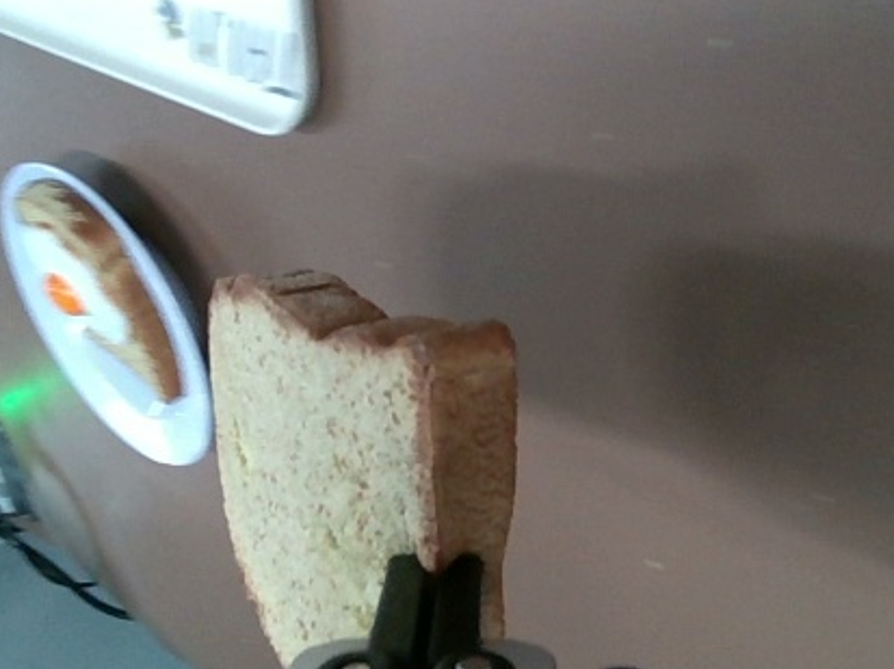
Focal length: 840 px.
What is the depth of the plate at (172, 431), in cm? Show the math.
Real size: about 21.5 cm
Opposite edges: (15, 169), (205, 454)
Size in pixels = sqrt((205 - 15)^2 + (454 - 169)^2) = 343 px
Depth = focal length * real size / size in pixels = 840 * 21.5 / 343 = 52.7 cm
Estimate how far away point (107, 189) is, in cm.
53.2
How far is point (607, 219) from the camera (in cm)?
30.4
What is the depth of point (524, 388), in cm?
37.0
